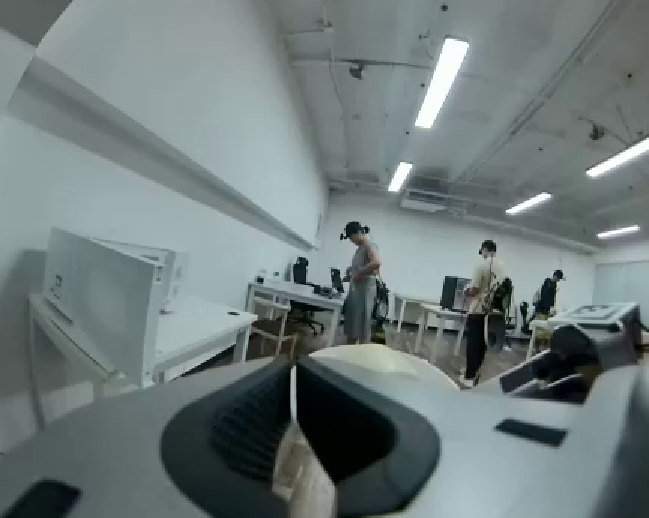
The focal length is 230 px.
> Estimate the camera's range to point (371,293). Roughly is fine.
8 feet
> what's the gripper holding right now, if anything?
it doesn't look like it's holding anything.
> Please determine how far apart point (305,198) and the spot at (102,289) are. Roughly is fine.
10 feet
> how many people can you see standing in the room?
three
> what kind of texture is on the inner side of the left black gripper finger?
a fine ridged, grid-like texture
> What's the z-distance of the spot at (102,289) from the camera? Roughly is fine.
1 foot
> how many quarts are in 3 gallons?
12 quarts
